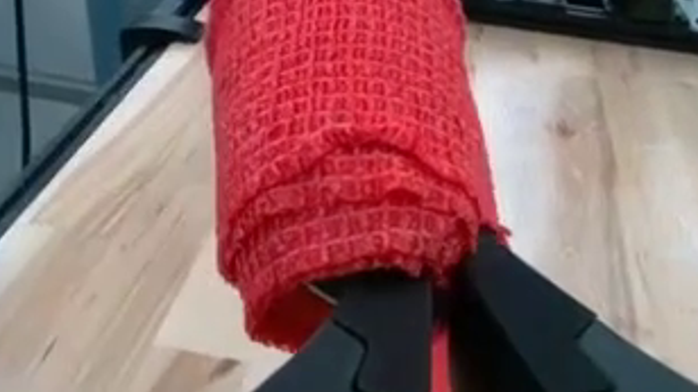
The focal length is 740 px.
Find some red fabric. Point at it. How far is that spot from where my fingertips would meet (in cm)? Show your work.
Where the fingertips would meet: pixel (439, 266), depth ≈ 10.9 cm
Red fabric: pixel (356, 193), depth ≈ 9.5 cm
Ahead = object depth - fingertip depth = 9.5 - 10.9 = -1.4 cm
Right of the fingertips ≈ -1.2 cm
Down from the fingertips ≈ -1.2 cm
Distance = √(ahead² + right² + down²) = √((-1.4)² + (-1.2)² + (-1.2)²) = 2.2 cm
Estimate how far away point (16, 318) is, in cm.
31.7
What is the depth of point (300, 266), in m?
0.093
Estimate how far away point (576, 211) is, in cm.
41.3
